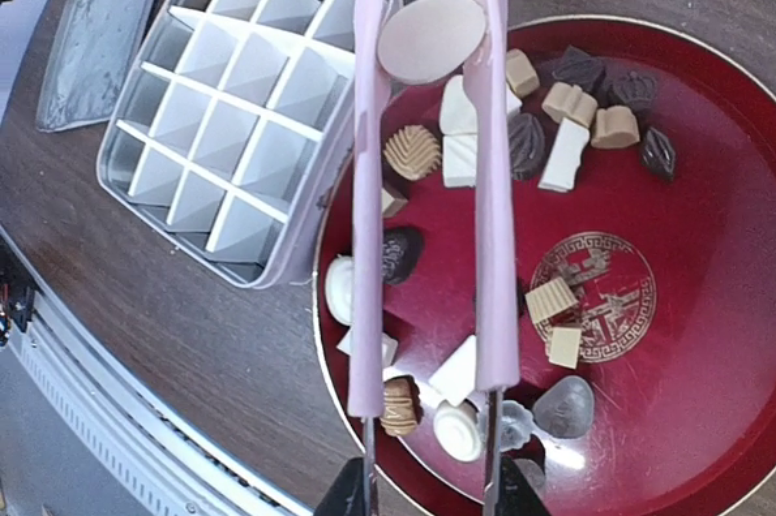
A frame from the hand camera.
Operator: If you cut the picture in two and binned the half with the dark chocolate @ (526, 132), which half, left or right, did you bin?
Robot: right
Operator: Would a small rightward step of the gripper, as seen by the wrist camera, shrink its side-to-side gap to the dark chocolate @ (526, 132)?
Robot: yes
